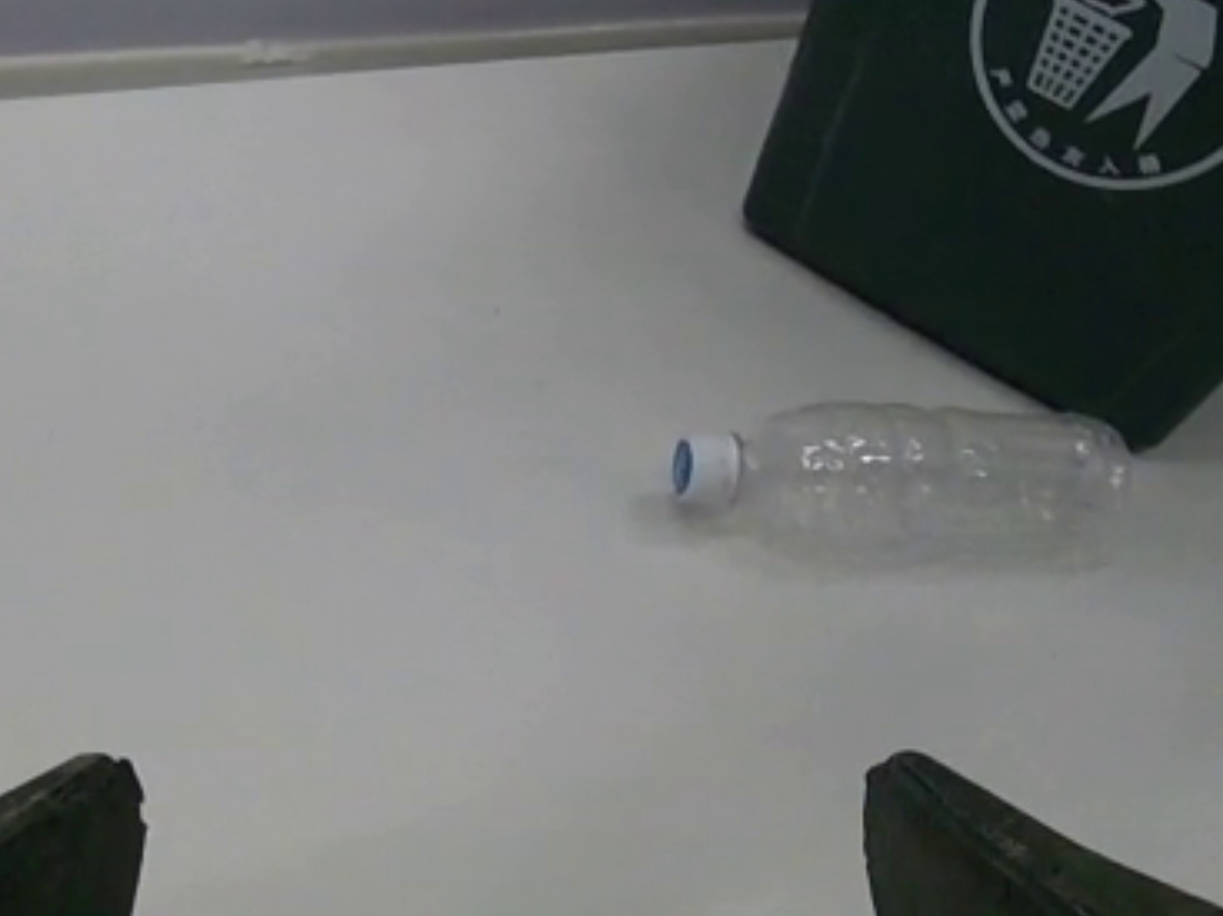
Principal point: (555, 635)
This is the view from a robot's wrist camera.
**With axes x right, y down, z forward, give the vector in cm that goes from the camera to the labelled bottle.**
(13.3, -6.6, 56.9)

